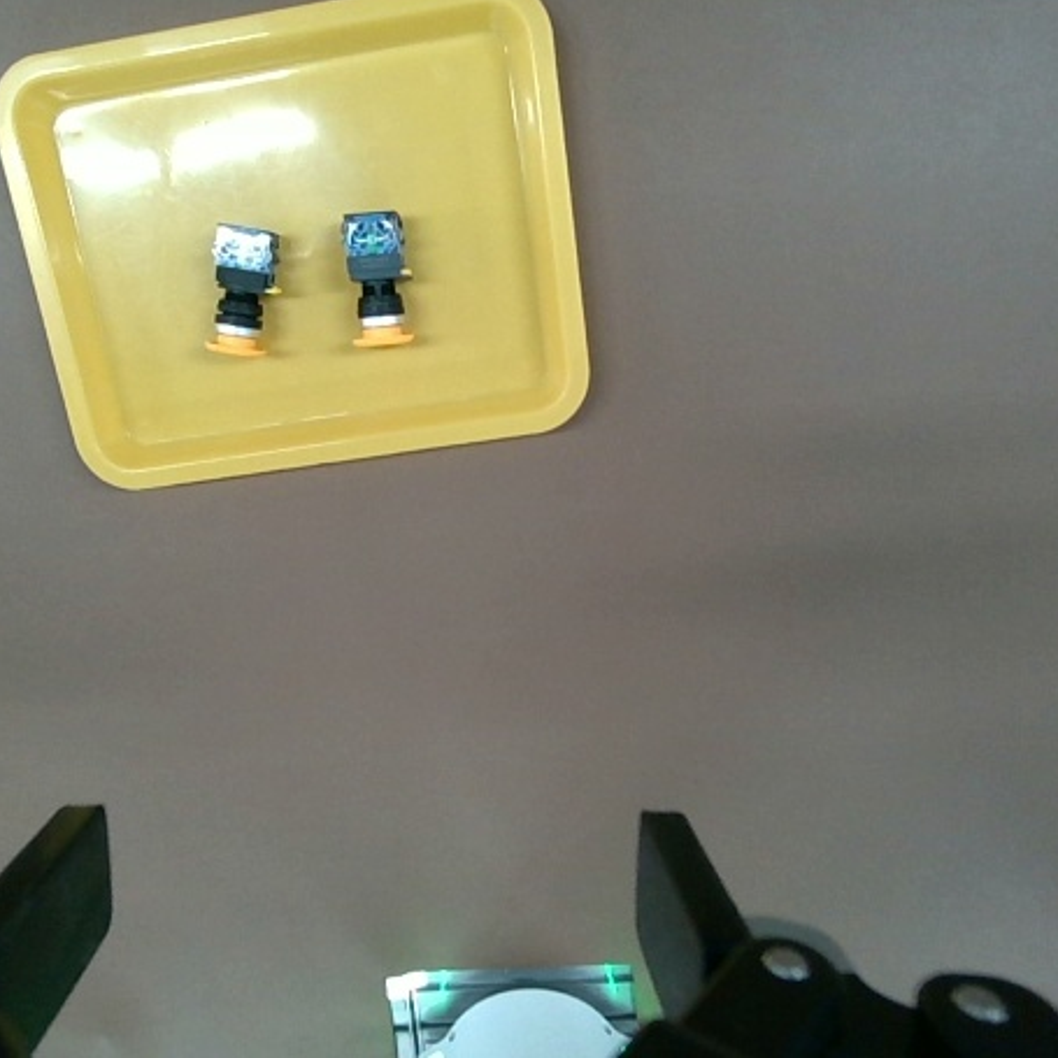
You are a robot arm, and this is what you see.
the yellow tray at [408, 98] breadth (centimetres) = 33.2
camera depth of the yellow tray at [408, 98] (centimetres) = 54.5
